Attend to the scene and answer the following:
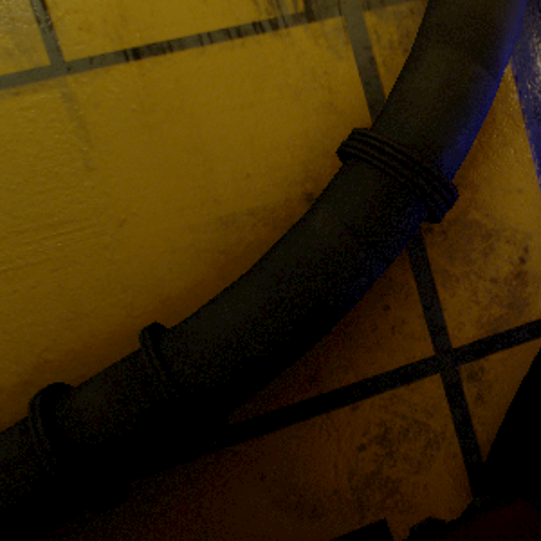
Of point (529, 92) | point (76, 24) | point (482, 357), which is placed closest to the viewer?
point (76, 24)

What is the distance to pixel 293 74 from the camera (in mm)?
1601

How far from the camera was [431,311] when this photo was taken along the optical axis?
5.49 feet

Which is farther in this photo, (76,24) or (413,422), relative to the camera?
(413,422)

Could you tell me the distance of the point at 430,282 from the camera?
1.66 m

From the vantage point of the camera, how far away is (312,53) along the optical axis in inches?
62.8

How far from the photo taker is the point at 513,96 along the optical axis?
1612 mm

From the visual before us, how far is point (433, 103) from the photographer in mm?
1326

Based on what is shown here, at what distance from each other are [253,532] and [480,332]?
34.7 inches

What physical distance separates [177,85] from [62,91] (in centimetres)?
28

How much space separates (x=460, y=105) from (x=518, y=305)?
69 centimetres

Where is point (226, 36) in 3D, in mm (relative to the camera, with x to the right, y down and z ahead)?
(-104, -632, 1591)

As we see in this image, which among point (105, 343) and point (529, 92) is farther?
point (529, 92)

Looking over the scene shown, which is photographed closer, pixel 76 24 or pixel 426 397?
pixel 76 24

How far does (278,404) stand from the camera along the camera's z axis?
1692mm

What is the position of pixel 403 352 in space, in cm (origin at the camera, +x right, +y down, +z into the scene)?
(40, 24, 168)

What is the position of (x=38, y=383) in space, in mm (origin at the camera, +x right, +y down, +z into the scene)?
(-577, 290, 1676)

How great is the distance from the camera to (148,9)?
5.19ft

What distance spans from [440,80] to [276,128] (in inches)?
19.2

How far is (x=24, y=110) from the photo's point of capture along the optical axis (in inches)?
63.3

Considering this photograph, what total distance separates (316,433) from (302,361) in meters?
0.22

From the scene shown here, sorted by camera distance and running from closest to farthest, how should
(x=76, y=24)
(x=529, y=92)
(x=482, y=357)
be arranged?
1. (x=76, y=24)
2. (x=482, y=357)
3. (x=529, y=92)

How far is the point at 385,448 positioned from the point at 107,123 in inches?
47.0
